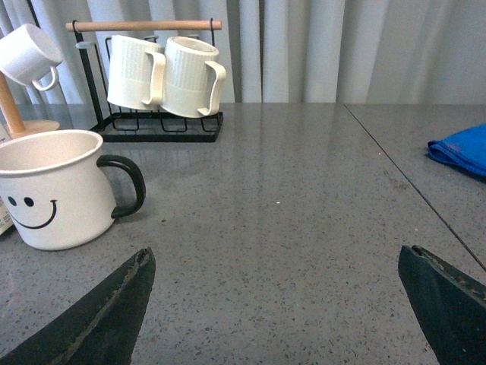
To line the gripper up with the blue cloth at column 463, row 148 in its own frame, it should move 29.5 centimetres to the right and 9.2 centimetres down.
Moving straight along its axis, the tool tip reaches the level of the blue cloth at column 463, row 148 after 30.9 centimetres.
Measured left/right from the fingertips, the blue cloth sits 29.5 centimetres to the right.
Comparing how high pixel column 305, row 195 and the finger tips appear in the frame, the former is higher.
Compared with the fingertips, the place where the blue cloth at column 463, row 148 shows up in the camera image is higher.
